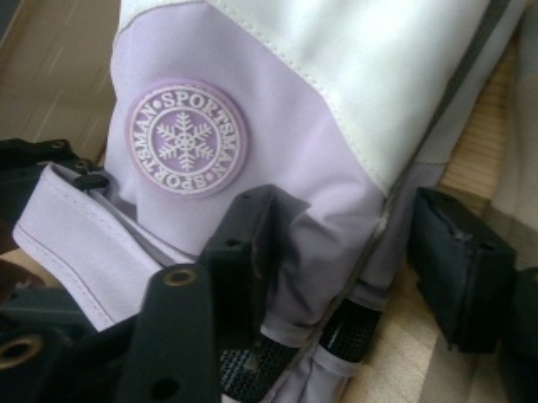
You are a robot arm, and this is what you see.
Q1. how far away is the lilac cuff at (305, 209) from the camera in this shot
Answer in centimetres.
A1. 9.1 centimetres.

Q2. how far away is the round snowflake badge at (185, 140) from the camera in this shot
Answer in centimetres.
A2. 9.4 centimetres.

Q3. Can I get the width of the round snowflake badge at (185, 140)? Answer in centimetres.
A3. 3.2 centimetres.

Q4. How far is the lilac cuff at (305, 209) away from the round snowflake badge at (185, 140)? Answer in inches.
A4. 1.4 inches.

